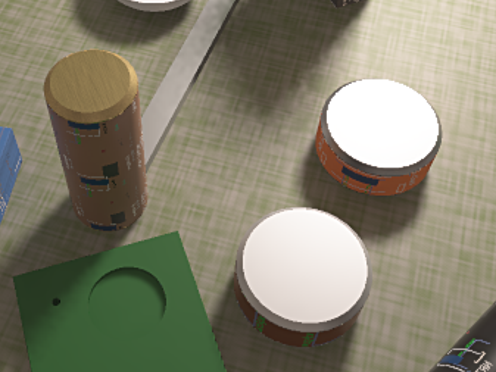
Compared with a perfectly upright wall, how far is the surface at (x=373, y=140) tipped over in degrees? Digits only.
90
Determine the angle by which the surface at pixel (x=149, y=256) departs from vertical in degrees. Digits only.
90
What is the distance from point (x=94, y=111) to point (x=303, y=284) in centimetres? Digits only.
16.7
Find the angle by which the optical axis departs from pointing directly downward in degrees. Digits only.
32
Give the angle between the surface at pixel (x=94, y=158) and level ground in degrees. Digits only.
90
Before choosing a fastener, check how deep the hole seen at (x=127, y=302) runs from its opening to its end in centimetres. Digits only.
0.4
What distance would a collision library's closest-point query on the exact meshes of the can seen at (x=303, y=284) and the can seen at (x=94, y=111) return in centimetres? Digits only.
7.4
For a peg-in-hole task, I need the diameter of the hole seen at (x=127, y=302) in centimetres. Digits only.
5.0
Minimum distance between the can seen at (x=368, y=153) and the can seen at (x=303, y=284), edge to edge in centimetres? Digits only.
4.1
